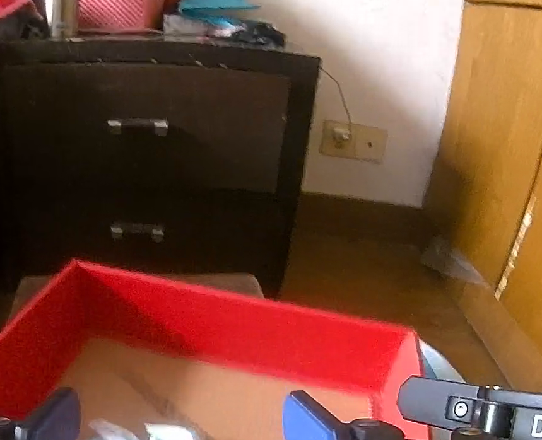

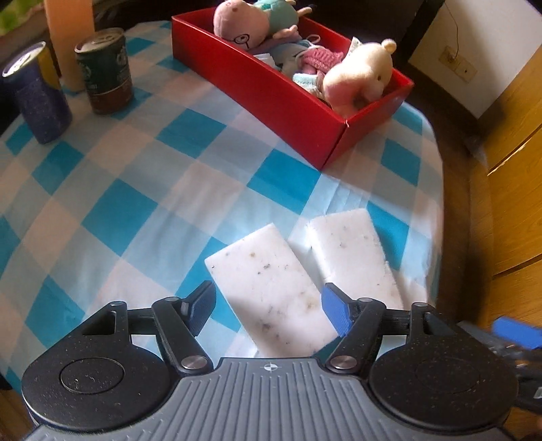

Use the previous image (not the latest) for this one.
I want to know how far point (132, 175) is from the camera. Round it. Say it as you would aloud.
Seventy-two centimetres
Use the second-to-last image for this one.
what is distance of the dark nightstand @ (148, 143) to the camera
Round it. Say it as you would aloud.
Seventy-one centimetres
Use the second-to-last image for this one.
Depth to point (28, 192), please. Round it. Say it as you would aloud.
Seventy-two centimetres
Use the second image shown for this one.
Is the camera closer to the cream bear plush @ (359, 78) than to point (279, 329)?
No
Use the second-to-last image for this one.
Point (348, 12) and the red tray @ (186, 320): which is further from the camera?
Point (348, 12)
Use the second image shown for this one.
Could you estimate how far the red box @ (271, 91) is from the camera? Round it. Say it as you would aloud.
Twenty-two centimetres
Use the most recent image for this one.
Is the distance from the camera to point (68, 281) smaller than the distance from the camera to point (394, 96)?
Yes
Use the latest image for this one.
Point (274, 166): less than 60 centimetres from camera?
Yes
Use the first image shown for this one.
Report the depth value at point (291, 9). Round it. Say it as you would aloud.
One hundred two centimetres
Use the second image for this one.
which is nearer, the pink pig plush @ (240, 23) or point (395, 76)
The pink pig plush @ (240, 23)
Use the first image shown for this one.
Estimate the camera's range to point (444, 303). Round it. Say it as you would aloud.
One hundred three centimetres
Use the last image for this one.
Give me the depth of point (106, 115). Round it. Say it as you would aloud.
Twenty-three centimetres
